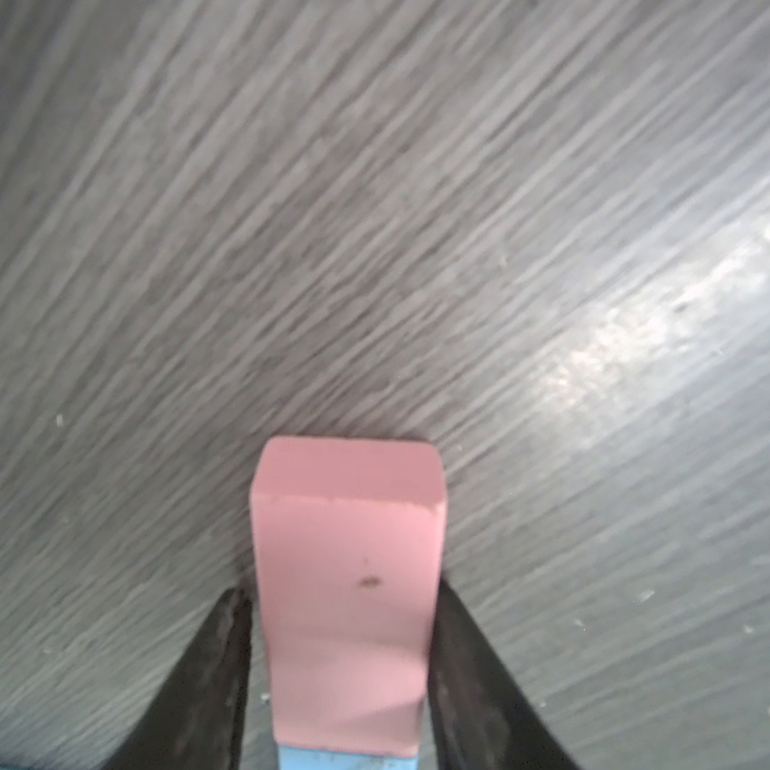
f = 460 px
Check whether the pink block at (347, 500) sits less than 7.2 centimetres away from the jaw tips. Yes
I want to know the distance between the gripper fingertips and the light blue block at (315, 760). 26 millimetres
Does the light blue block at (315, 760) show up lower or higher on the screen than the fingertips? Lower
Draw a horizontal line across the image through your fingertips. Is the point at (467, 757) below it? Yes
